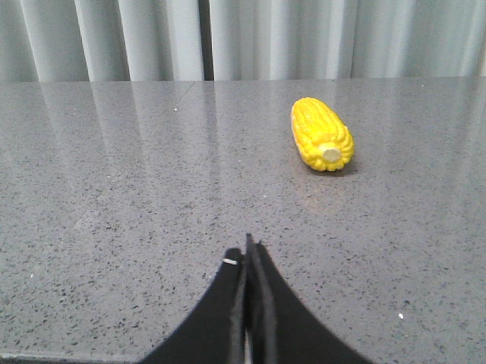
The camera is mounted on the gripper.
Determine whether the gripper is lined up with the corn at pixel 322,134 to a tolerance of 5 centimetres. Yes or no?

no

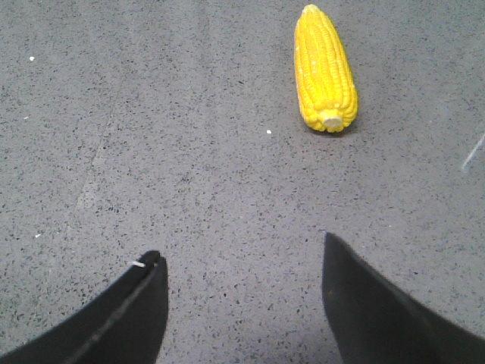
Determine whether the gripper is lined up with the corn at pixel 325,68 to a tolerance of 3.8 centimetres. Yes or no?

no

